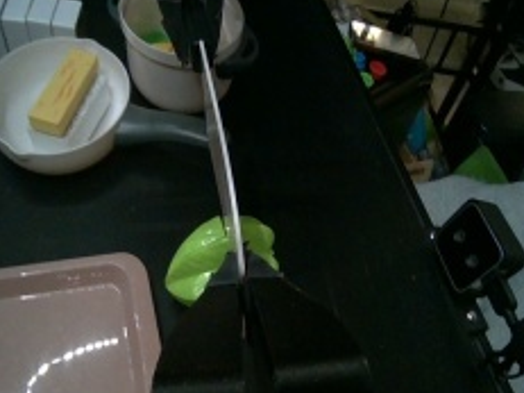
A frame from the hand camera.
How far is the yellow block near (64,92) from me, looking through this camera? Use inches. 11.3 in
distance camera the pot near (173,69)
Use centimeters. 30.5 cm
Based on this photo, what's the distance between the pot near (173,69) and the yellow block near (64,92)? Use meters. 0.089 m
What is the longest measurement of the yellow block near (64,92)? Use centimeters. 7.4 cm
